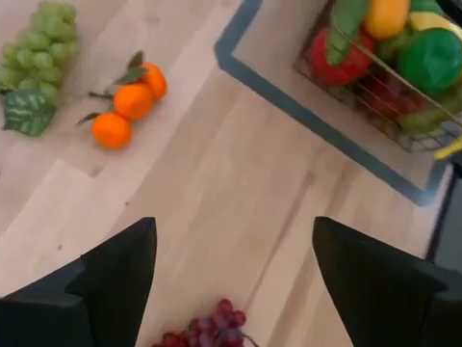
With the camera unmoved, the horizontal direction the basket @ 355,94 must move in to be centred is left.
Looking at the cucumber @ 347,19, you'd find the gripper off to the left in this shot.
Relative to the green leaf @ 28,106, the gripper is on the right.
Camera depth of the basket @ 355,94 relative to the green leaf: farther.
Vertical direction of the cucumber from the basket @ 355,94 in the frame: up
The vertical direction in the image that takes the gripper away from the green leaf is down.
